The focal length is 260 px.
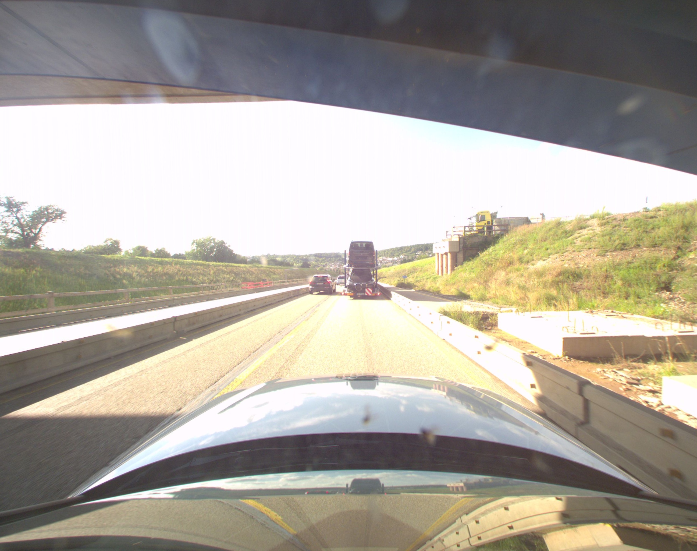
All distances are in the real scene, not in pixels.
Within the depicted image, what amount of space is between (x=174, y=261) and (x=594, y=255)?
3421 inches

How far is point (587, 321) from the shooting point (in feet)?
24.8

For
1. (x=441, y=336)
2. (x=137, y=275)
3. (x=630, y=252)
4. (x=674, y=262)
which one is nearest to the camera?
(x=441, y=336)

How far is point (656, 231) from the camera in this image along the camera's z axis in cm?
1437

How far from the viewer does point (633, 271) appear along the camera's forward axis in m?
12.5

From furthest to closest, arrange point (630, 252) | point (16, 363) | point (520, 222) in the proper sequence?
point (520, 222) > point (630, 252) > point (16, 363)

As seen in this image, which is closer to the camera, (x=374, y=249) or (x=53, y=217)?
(x=374, y=249)

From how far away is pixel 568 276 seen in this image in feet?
45.8

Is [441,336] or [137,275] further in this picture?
[137,275]

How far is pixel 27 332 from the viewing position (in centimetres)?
877

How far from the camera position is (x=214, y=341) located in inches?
245

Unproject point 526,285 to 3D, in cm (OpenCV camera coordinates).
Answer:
(930, 61, 1401)

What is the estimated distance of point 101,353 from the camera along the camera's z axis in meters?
4.84

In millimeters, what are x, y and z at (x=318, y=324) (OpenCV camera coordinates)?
(-1085, 1527, 8048)

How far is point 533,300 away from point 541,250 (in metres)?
9.14

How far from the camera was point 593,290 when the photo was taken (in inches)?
494

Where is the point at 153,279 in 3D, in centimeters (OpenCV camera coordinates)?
(-4327, 118, 5640)

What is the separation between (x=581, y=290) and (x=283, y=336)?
14.6 metres

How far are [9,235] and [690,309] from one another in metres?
92.9

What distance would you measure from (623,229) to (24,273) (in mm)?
65274

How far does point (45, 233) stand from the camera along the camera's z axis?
5642 centimetres

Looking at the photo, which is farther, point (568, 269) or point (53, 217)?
point (53, 217)

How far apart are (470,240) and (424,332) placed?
26.1 metres
